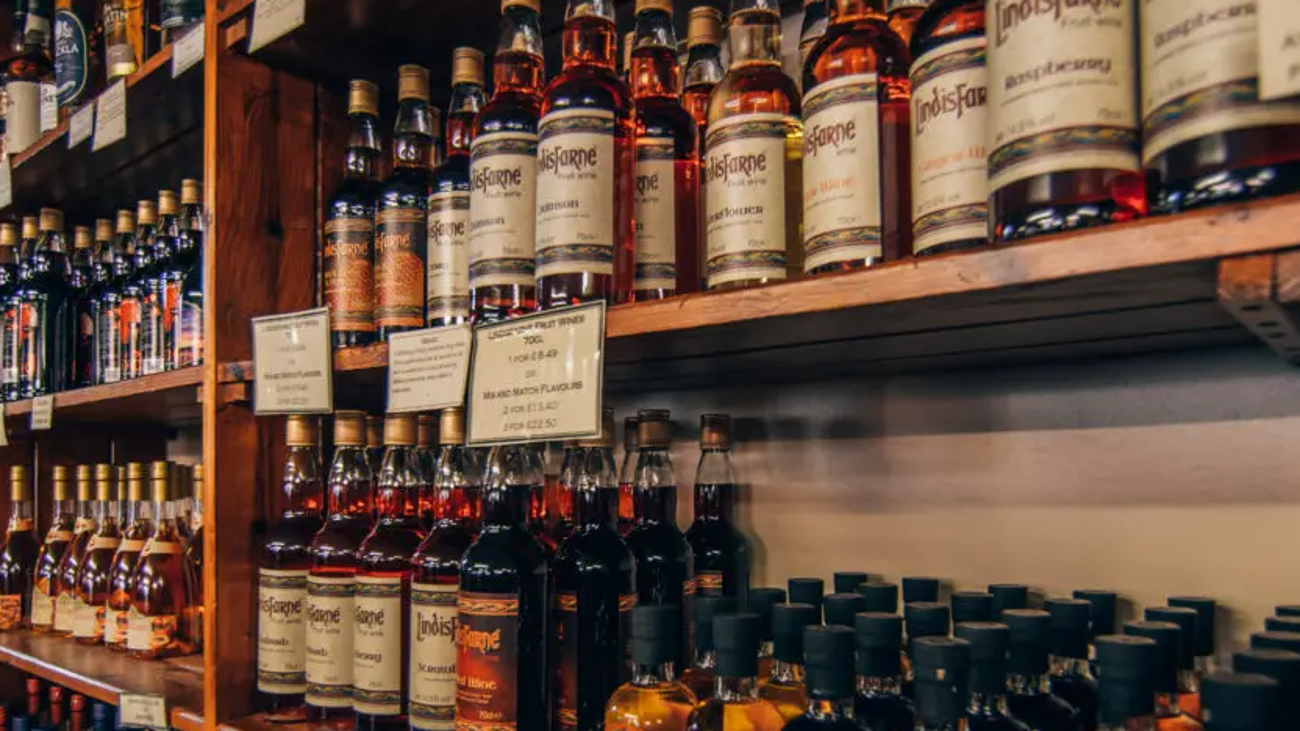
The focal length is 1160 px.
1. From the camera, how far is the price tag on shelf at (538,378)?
89.8 centimeters
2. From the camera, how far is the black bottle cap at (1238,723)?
60.1 centimeters
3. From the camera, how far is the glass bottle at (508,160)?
98.5 centimeters
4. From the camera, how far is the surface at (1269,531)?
91.7 centimeters
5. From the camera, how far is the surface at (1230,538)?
93.6 centimeters
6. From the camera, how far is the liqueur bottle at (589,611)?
103.0 centimeters
